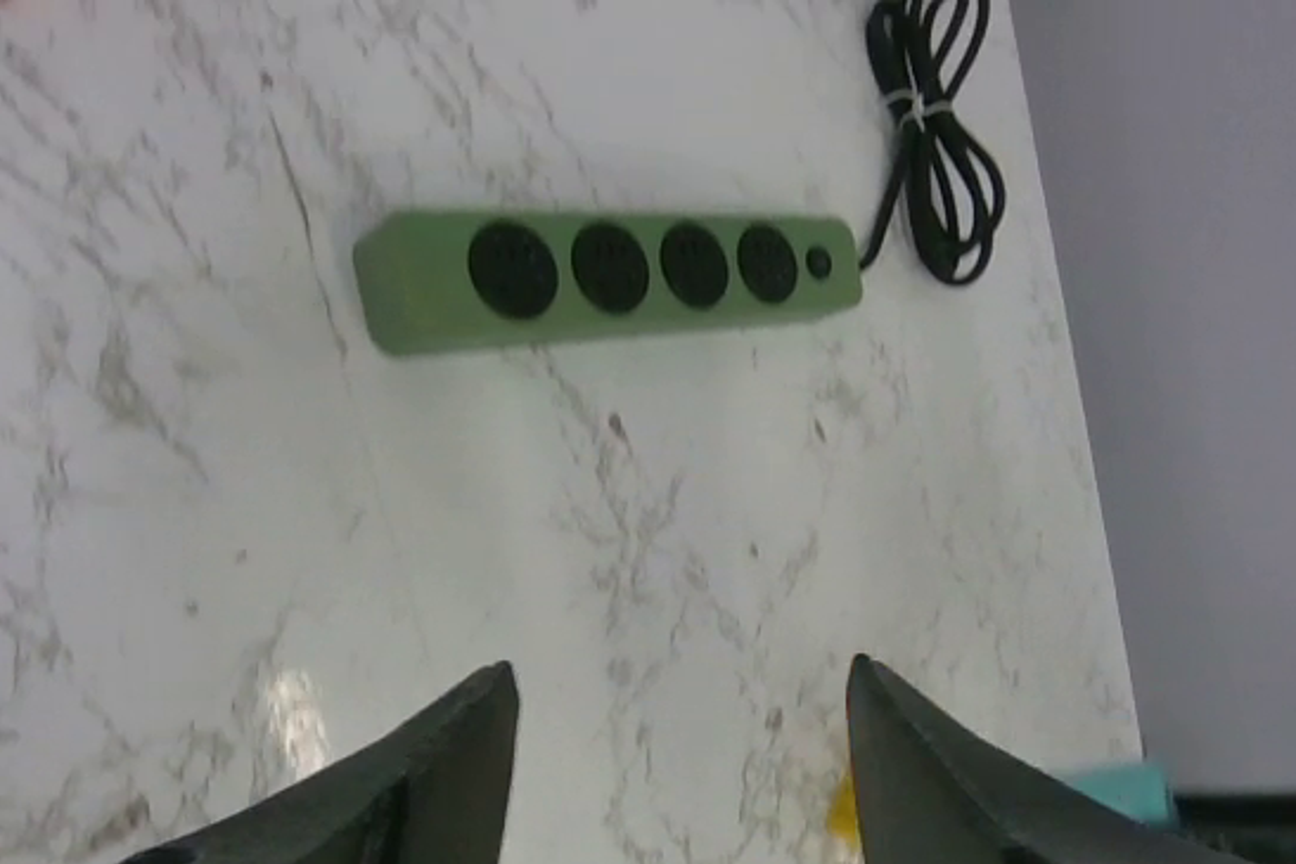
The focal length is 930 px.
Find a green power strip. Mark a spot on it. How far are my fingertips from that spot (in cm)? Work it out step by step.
Where the fingertips would meet: at (678, 687), depth: about 14.9 cm
Green power strip: at (451, 282), depth: about 32.9 cm
Ahead = object depth - fingertip depth = 32.9 - 14.9 = 18.0 cm
Right of the fingertips: about -8.3 cm
Down from the fingertips: about -12.1 cm
Distance = sqrt(ahead^2 + right^2 + down^2) = sqrt(18.0^2 + (-8.3)^2 + (-12.1)^2) = 23.2 cm
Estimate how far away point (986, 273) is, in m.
0.594
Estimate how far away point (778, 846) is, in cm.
45.8
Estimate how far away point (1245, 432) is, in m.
0.651
